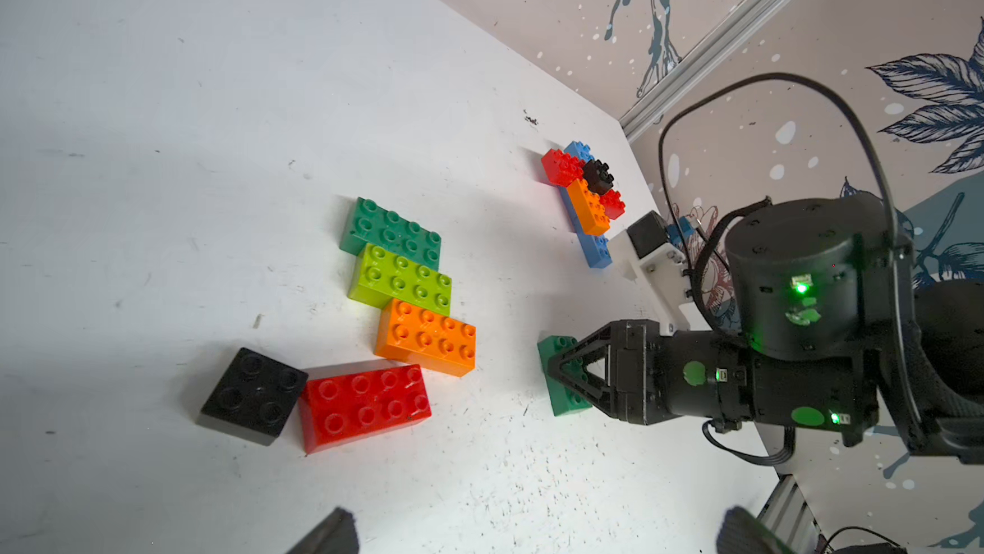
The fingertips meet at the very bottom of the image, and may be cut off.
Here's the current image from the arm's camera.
The dark green oblong brick at (392, 229) sits 21.9cm from the gripper's fingertips.
